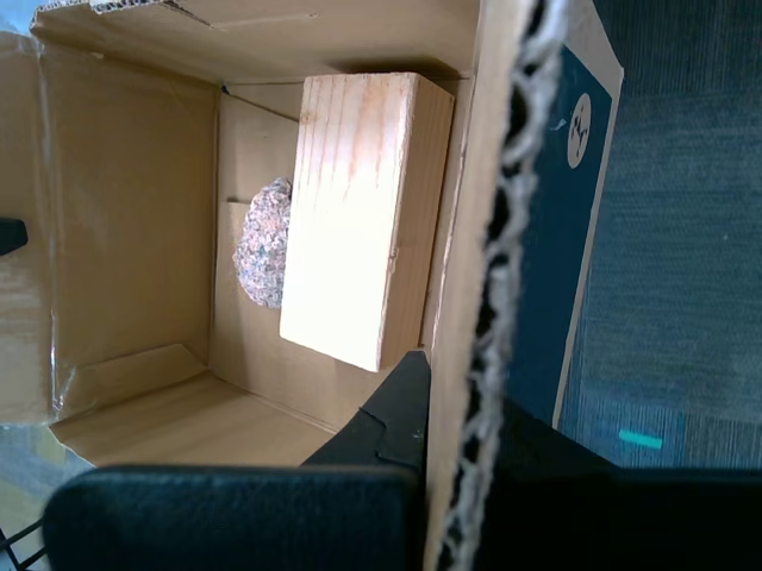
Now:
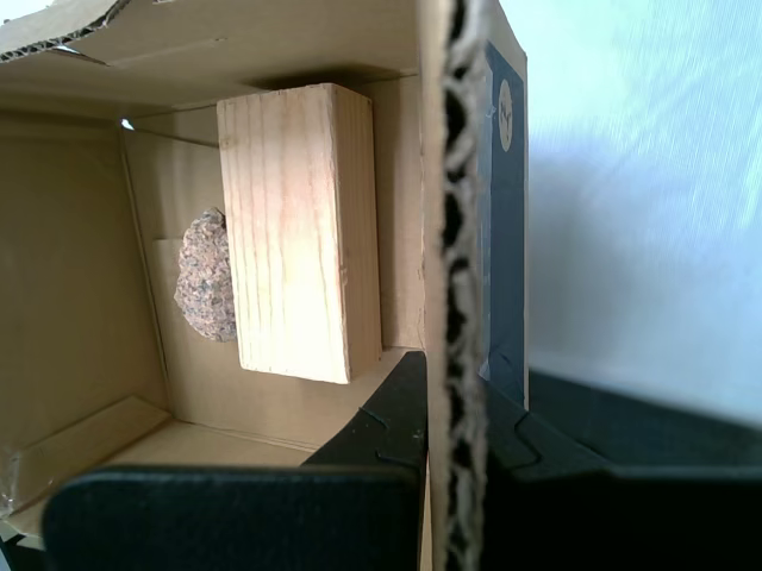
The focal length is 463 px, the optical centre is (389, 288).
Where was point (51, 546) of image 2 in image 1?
on the gripper
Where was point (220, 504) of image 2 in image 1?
on the gripper
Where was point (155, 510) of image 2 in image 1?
on the gripper
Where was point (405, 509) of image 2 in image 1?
on the gripper
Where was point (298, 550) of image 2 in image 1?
on the gripper
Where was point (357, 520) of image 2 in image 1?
on the gripper
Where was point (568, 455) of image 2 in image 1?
on the gripper
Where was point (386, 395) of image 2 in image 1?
on the gripper
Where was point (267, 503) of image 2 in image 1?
on the gripper
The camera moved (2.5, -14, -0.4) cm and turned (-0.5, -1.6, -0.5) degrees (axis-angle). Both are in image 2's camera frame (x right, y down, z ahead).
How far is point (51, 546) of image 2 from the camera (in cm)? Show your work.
Same point in image 1: it moves with the camera, so can't triangulate
Estimated depth ≈ 3.6 cm
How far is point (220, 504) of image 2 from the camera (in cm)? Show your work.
Same point in image 1: it moves with the camera, so can't triangulate
Estimated depth ≈ 3.4 cm
